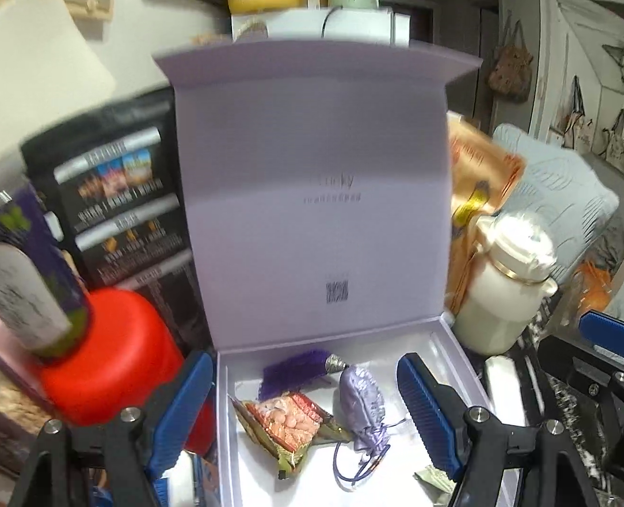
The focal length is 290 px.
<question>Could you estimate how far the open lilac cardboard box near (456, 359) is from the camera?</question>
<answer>The camera is 24 centimetres from the open lilac cardboard box near (456, 359).</answer>
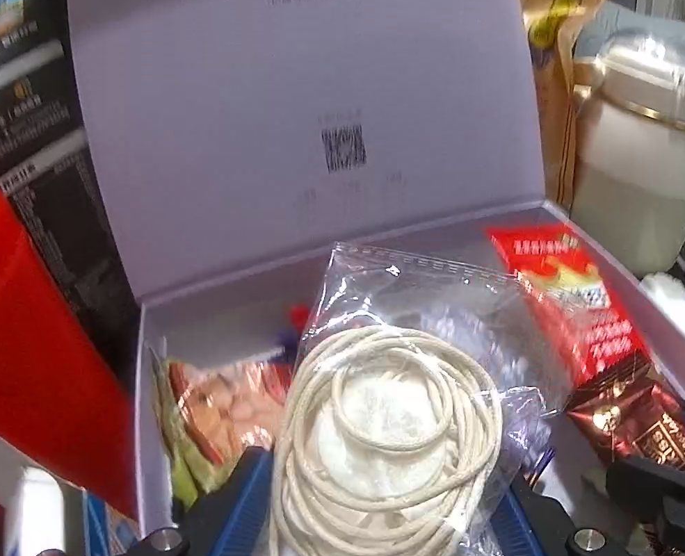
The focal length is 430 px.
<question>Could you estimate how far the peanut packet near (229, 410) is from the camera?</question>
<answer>The camera is 14 centimetres from the peanut packet near (229, 410).</answer>
